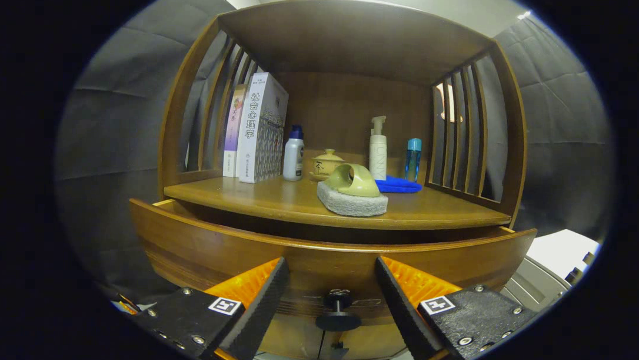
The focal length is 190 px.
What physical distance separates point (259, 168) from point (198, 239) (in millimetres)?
229

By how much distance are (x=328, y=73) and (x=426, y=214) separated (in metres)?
0.525

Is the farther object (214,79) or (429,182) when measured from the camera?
(429,182)

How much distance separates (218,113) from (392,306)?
42.8 cm

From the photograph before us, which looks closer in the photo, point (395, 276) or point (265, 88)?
point (395, 276)

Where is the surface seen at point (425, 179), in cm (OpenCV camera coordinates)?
(32.0, -0.2, 52.0)

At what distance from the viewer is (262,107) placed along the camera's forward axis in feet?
1.077

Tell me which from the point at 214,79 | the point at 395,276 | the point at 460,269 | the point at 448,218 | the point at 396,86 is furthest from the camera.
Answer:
the point at 396,86

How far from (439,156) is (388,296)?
1.615ft

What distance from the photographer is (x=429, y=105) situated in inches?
19.25

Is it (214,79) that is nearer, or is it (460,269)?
(460,269)

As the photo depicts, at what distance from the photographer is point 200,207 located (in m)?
0.219

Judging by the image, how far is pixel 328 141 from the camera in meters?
0.531

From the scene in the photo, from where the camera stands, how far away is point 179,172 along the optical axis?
0.251 meters

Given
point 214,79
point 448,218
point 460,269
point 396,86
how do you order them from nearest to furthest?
1. point 460,269
2. point 448,218
3. point 214,79
4. point 396,86

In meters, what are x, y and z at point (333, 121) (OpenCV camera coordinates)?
(0.039, -0.191, 0.522)

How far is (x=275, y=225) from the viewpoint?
0.209 metres

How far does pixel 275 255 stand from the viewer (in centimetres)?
14.7

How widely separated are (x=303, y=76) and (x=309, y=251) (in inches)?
22.21

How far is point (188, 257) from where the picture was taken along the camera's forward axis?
6.17 inches

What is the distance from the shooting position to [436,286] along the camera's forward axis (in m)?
0.081

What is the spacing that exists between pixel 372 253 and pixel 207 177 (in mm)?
334

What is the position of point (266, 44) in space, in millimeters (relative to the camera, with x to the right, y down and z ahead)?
(-133, -368, 335)
